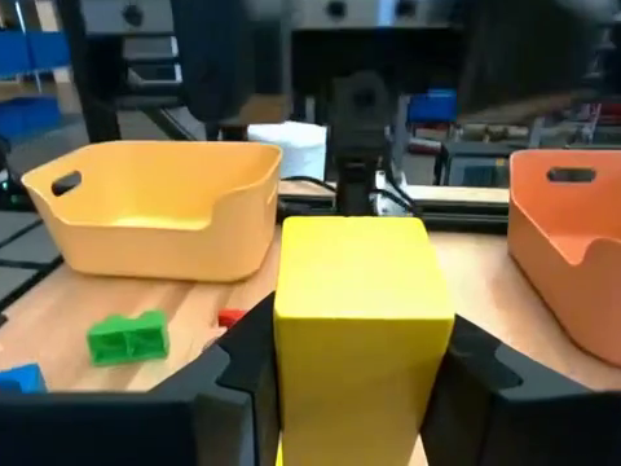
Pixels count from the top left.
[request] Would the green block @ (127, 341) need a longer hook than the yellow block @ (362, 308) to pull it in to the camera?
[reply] yes
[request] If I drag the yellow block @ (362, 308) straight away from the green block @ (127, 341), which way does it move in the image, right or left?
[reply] right
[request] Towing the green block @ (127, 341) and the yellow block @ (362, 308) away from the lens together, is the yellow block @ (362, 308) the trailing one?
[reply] yes
